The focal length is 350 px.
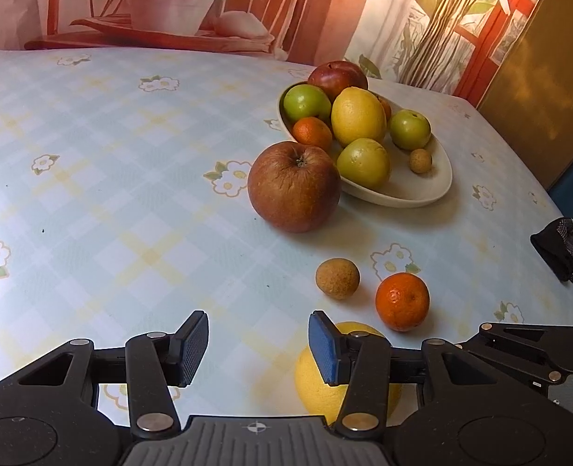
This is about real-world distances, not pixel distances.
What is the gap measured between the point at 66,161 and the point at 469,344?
0.316 metres

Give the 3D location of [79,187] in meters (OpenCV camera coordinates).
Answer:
(-0.155, -0.035, 0.228)

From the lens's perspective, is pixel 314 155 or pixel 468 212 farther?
pixel 468 212

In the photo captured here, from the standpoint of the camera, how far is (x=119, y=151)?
26.2cm

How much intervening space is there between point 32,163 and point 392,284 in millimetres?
292

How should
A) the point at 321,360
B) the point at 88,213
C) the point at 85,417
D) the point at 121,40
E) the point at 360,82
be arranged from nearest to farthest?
the point at 85,417 < the point at 321,360 < the point at 88,213 < the point at 360,82 < the point at 121,40

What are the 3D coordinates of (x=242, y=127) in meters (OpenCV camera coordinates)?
(-0.041, -0.102, 0.325)

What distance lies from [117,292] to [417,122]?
0.332 meters

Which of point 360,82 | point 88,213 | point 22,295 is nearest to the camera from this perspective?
point 22,295

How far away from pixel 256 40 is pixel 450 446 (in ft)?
1.972

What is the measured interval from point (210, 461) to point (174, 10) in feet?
1.885

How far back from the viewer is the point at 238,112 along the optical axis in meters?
0.340

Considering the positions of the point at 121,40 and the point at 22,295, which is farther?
the point at 121,40

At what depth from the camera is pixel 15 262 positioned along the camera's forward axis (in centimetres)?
17.7

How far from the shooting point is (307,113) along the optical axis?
315 mm

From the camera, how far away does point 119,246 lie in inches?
8.27

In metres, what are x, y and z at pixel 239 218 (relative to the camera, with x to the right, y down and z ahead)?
(-0.034, -0.011, 0.254)

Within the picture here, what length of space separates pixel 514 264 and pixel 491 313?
0.303 ft

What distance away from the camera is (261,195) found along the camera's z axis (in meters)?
0.231

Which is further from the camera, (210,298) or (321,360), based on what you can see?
(210,298)

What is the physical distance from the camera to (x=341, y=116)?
307 millimetres

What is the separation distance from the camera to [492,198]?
15.27 inches

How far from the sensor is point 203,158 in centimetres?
28.3
